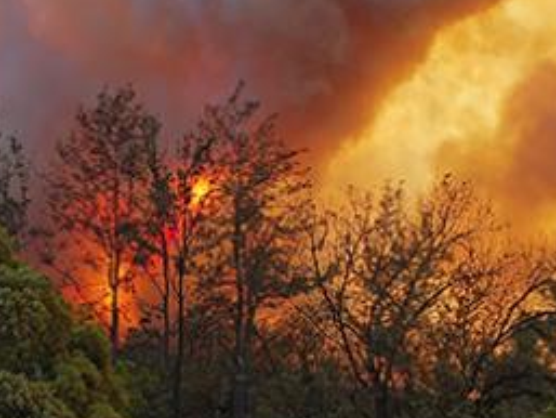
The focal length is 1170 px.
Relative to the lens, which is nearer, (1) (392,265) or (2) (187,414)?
(1) (392,265)

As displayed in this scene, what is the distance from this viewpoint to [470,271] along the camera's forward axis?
34.0 m

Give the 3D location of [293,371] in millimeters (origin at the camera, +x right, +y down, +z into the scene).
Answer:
(540, 5690, 40680)

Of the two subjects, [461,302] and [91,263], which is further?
[91,263]

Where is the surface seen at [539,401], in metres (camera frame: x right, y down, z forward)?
(7.68, 5.65, 33.73)

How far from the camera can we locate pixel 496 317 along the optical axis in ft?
111

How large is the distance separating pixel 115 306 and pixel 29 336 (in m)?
20.4

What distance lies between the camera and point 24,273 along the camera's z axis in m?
22.8

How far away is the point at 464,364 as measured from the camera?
33199 millimetres

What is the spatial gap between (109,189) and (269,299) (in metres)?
7.57

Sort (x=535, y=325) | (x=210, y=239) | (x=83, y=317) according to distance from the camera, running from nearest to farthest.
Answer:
(x=83, y=317)
(x=535, y=325)
(x=210, y=239)

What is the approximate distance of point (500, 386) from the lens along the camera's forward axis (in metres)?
33.4

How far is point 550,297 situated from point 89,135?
1718cm

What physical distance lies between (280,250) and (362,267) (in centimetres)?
440

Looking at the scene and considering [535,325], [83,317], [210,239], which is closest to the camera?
[83,317]

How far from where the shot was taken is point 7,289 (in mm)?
22236

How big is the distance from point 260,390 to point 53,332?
17996mm

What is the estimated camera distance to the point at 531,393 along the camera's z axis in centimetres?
3202

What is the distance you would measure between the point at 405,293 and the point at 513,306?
336 cm

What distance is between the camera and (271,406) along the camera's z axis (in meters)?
37.3

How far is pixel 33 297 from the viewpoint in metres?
22.3

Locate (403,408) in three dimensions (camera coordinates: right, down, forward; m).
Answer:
(3.52, 5.58, 32.40)
